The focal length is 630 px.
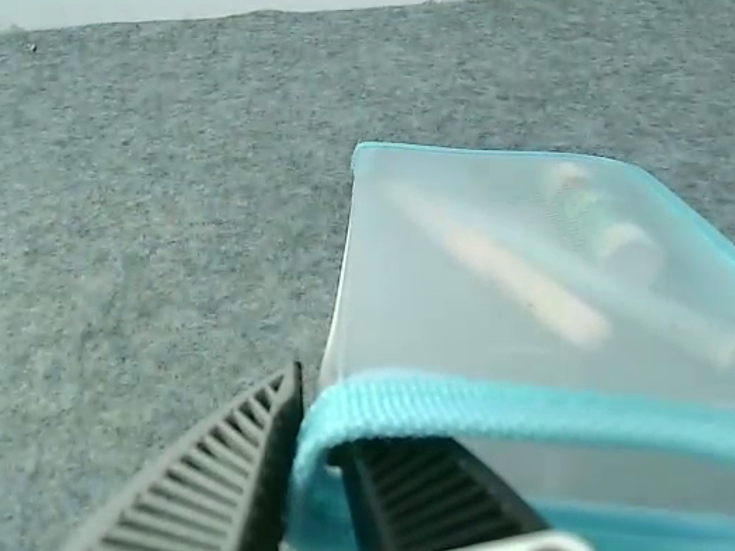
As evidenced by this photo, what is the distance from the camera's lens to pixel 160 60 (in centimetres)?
35.0

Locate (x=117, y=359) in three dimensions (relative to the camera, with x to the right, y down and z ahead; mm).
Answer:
(-92, 31, 234)

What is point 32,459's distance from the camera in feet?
0.70

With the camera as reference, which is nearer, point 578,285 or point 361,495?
point 361,495

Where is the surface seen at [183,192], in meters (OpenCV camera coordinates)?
(-0.083, -0.037, 0.285)

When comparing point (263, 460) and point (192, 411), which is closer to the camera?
point (263, 460)

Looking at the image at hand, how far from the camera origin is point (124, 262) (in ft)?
0.86

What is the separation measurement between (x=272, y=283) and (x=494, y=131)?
0.418 feet

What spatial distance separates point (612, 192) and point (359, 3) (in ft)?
0.69

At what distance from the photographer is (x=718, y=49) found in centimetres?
31.7

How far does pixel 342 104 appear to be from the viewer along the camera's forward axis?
1.030 ft

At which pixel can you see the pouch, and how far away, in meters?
[546,300], 0.211 meters

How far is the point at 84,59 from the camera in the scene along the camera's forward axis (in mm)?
357

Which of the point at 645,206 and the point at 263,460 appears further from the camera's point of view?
the point at 645,206

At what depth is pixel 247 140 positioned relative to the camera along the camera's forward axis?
303 mm

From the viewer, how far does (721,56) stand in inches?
12.36

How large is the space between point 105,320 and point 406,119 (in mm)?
161
